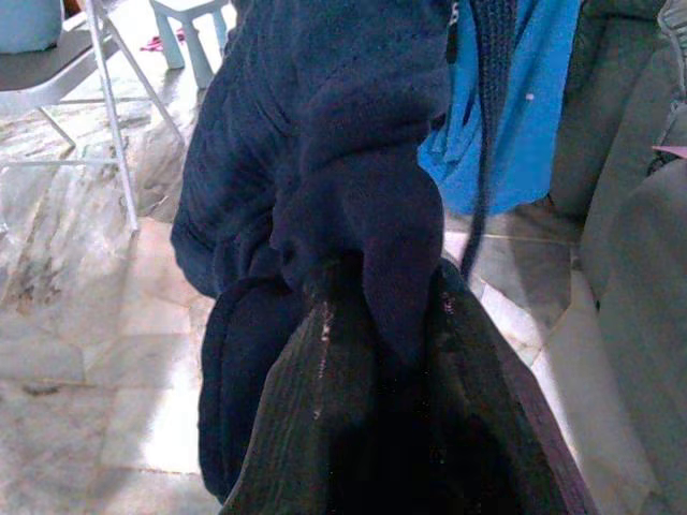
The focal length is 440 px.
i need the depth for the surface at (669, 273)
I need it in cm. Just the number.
54.1
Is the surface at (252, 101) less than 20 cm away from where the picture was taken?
yep
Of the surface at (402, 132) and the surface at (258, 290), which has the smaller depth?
surface at (402, 132)
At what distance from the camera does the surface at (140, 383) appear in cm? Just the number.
89.1
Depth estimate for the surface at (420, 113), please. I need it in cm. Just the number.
7.8
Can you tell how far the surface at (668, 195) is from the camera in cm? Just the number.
54.9
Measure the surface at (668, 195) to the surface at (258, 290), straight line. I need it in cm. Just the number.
61.8
